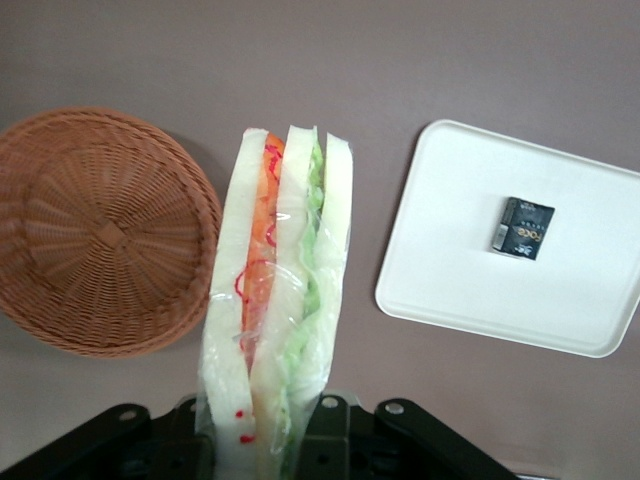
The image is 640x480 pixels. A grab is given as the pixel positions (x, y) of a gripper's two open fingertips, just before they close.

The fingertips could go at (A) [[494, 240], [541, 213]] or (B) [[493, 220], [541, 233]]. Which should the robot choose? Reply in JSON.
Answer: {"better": "B", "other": "too_narrow"}

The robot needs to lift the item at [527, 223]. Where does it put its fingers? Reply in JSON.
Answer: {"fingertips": [[508, 258], [532, 196]]}

